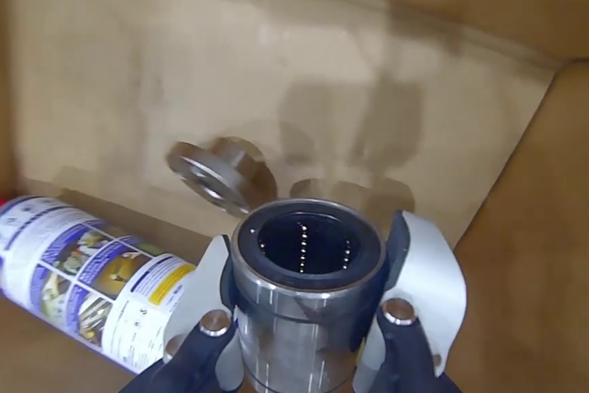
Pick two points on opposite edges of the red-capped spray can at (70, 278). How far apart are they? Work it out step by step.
Actual size ≈ 6.2 cm
Edge pixels: (49, 324), (99, 219)
Apparent size = √((99 − 49)² + (324 − 219)²) = 116 px
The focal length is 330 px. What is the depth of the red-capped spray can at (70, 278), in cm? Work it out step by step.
Distance from the camera = focal length × actual size / apparent size = 330 × 6.2 / 116 = 17.6 cm
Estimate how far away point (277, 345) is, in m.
0.104
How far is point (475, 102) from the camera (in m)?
0.151
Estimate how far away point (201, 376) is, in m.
0.079
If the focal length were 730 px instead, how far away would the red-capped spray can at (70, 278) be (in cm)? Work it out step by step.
Distance from the camera = focal length × actual size / apparent size = 730 × 6.2 / 116 = 39.0 cm
